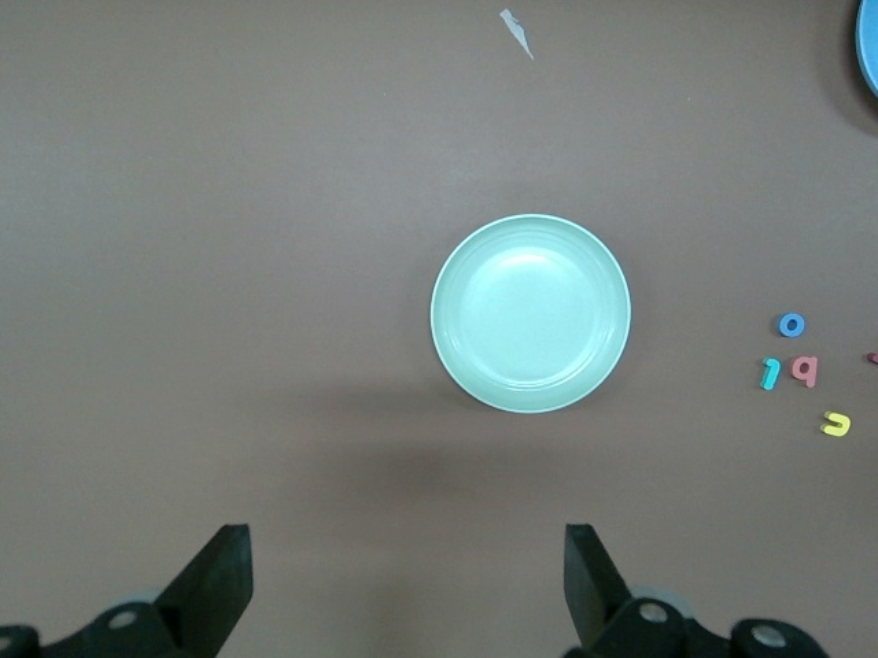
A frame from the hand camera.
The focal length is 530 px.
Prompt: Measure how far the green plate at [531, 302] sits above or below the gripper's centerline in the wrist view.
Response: On the wrist cam picture, the green plate at [531, 302] is away from where the fingers aim, vertically, by 0.062 m up.

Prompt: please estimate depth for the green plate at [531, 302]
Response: The camera is separated from the green plate at [531, 302] by 0.539 m.

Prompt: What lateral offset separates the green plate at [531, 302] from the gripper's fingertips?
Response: For the fingers to line up with the green plate at [531, 302], the hand should shift 0.099 m to the right.

